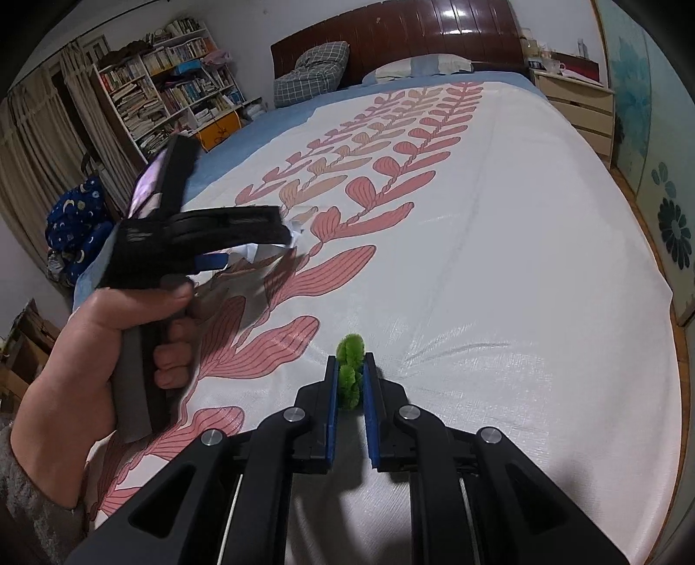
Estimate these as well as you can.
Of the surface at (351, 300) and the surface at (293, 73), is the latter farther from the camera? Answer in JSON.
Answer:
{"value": true}
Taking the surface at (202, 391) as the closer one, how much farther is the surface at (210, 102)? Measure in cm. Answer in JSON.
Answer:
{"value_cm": 148.7}
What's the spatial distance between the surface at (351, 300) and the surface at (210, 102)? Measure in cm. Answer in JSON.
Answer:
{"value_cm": 253.0}
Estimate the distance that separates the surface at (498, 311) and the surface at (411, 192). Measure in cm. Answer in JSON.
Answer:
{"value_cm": 15.9}
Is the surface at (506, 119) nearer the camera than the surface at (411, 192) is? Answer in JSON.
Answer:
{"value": false}
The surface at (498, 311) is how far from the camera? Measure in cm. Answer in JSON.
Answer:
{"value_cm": 11.3}
